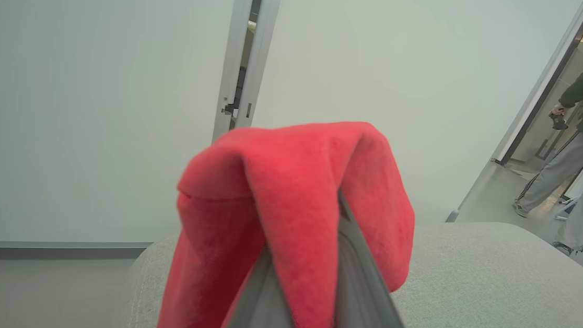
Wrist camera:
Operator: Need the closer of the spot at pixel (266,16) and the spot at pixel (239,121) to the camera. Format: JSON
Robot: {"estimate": "spot at pixel (266,16)"}
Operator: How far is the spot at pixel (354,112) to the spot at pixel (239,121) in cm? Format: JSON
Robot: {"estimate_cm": 30.8}
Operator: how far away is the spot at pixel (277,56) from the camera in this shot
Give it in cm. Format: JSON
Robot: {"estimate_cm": 56.9}
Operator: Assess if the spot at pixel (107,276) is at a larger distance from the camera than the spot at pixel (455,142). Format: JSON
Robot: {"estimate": false}
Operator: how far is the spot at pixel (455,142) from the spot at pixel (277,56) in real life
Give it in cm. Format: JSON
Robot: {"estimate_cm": 69.6}
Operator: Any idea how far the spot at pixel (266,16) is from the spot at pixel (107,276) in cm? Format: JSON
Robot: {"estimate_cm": 72.6}
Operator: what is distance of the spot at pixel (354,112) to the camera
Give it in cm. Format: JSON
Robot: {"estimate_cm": 69.0}
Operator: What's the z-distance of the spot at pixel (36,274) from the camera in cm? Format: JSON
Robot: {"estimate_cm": 61.0}
